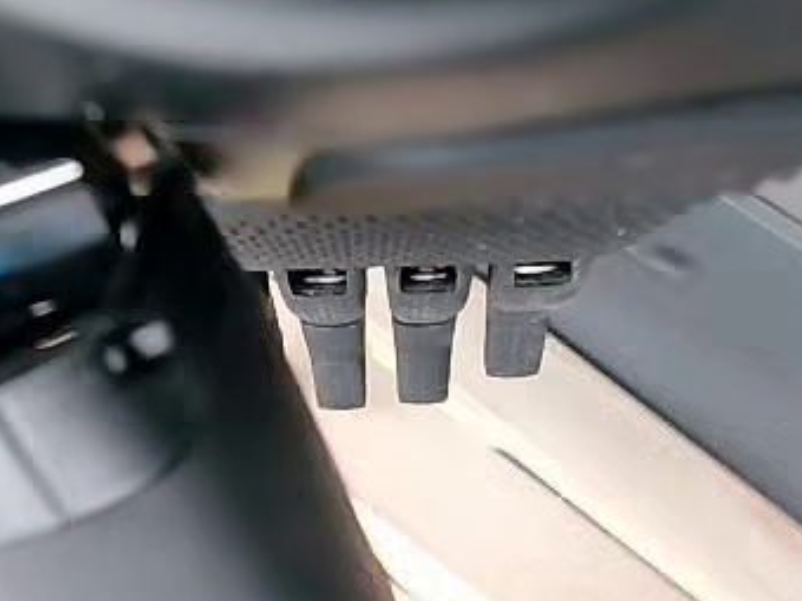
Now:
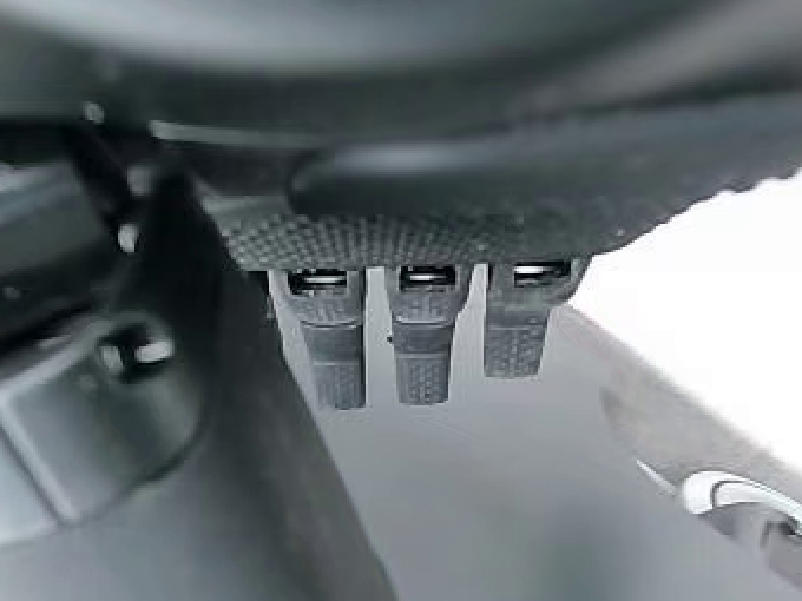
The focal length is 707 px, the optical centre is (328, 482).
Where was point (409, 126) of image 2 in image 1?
on the gripper
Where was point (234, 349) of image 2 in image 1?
on the gripper
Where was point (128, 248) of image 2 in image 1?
on the gripper
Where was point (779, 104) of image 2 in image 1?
on the gripper
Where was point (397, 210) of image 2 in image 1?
on the gripper
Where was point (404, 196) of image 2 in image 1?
on the gripper
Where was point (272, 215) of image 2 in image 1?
on the gripper
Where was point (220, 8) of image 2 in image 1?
on the gripper
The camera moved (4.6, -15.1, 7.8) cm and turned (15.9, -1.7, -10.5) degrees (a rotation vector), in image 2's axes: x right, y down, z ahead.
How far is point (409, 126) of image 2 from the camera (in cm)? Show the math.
Same point in image 1: it moves with the camera, so can't triangulate
Depth by eye ≈ 5.3 cm
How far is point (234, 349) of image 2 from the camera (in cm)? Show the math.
Same point in image 1: it moves with the camera, so can't triangulate
Depth by eye ≈ 6.5 cm
